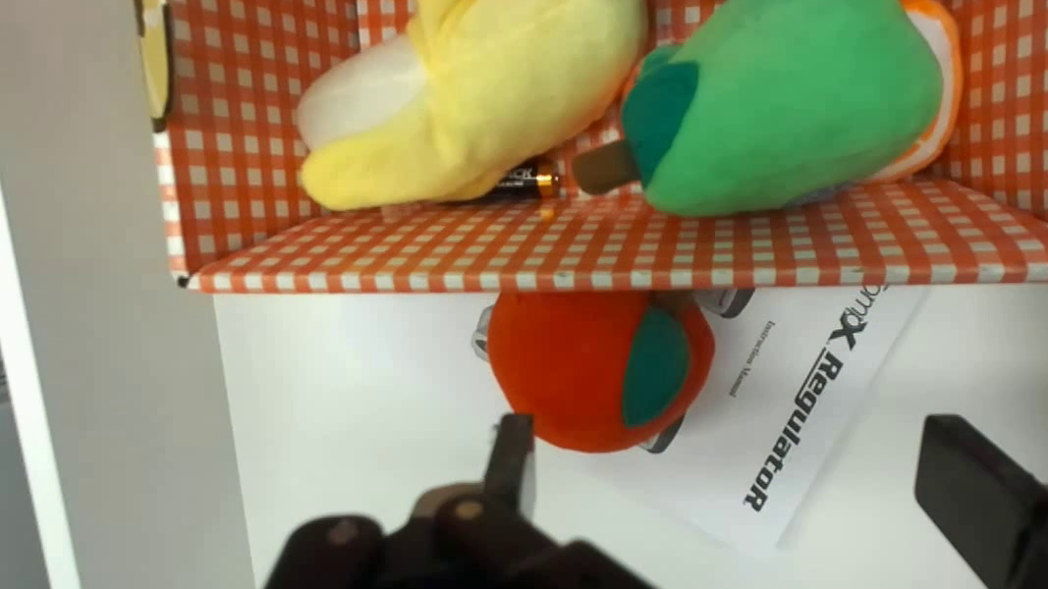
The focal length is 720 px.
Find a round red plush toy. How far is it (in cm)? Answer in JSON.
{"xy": [582, 374], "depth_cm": 23.0}
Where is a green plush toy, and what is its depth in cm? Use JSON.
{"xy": [799, 100], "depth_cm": 17.0}
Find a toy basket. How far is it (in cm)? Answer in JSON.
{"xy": [640, 276], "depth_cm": 18.6}
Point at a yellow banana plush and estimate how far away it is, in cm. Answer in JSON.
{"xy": [522, 80], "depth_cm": 22.7}
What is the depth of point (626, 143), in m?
0.202
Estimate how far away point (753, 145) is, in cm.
17.7
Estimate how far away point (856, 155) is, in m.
0.176
